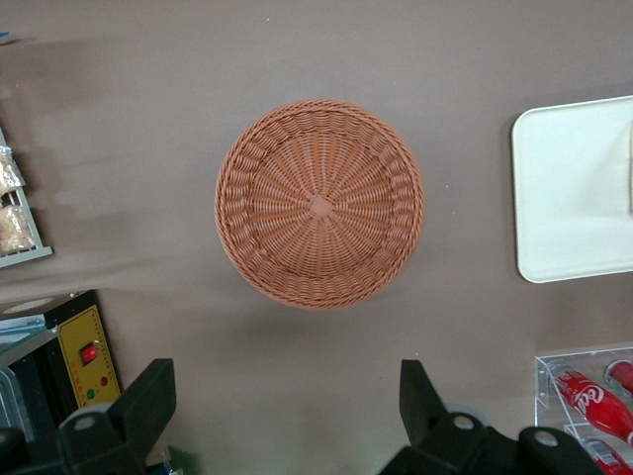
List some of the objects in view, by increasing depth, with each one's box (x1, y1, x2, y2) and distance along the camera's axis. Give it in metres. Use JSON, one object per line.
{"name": "black and yellow machine", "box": [0, 290, 121, 440], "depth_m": 0.504}
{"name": "red soda bottle", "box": [547, 359, 633, 445], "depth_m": 0.517}
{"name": "clear plastic snack package", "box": [0, 145, 25, 196], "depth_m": 0.550}
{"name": "clear plastic snack package", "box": [0, 205, 36, 254], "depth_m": 0.562}
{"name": "gray rack", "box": [0, 130, 52, 268], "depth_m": 0.565}
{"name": "round wicker basket", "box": [216, 100, 425, 310], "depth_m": 0.575}
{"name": "white plastic tray", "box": [512, 96, 633, 283], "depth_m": 0.576}
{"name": "clear plastic container", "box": [535, 347, 633, 464], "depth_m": 0.642}

